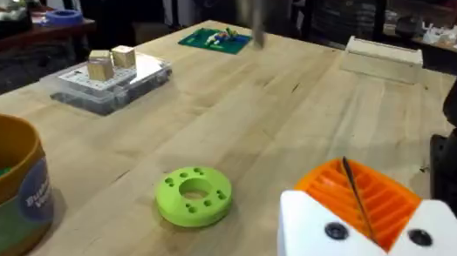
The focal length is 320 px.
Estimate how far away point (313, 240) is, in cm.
10.7
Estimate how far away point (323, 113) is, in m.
0.605
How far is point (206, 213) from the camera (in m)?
0.349
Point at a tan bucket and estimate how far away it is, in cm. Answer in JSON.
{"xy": [11, 201], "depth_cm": 27.0}
